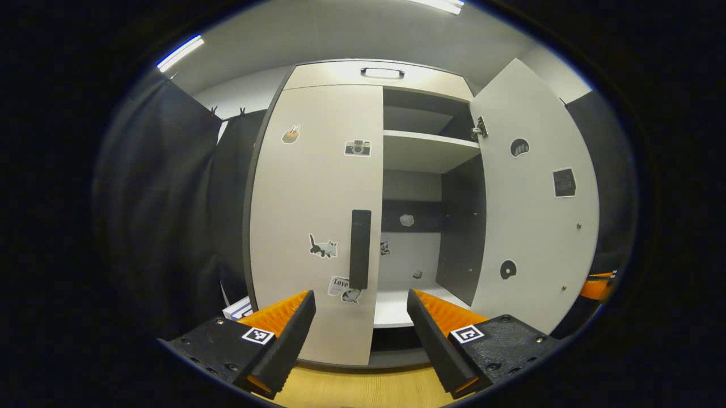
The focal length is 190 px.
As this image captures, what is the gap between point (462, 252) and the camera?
46.0cm

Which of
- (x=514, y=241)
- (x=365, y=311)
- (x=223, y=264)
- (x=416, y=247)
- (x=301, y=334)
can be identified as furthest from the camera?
(x=223, y=264)

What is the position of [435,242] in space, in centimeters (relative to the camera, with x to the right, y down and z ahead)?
(27.7, 15.6, 63.7)

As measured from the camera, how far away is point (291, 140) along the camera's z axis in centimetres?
33.1

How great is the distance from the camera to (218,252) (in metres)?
0.79

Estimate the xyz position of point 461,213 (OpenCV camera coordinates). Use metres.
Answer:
(0.300, 0.023, 0.490)

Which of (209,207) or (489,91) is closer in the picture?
(489,91)

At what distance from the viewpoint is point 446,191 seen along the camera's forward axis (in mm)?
605

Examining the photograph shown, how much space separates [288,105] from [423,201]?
1.840 ft

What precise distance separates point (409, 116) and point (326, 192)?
1.402 ft

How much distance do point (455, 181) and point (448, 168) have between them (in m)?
0.06

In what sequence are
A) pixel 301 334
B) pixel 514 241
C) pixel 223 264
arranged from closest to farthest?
pixel 301 334, pixel 514 241, pixel 223 264

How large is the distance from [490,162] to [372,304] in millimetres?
424

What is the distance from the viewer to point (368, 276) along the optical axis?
30.4 cm

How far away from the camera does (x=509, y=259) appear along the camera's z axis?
250 millimetres

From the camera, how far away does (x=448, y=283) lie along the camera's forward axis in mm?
508

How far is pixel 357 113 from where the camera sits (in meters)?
0.34

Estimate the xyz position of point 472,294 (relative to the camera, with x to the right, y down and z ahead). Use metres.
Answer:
(0.286, 0.260, 0.353)

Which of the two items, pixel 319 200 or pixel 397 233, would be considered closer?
pixel 319 200

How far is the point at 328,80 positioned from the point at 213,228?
1037mm

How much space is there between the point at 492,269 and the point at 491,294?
0.220ft

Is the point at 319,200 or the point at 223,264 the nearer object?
the point at 319,200

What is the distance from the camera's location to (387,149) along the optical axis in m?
0.43
